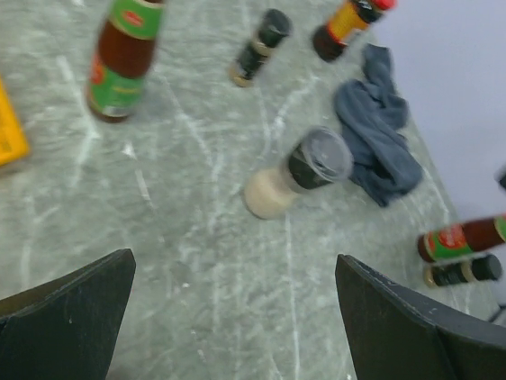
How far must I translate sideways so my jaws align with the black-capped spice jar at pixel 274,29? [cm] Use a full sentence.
I need to move sideways to line up with the black-capped spice jar at pixel 274,29, and the move is 3.2 centimeters to the right.
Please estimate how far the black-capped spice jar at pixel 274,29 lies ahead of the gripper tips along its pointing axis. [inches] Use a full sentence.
The approach-axis offset between the TCP and the black-capped spice jar at pixel 274,29 is 14.1 inches.
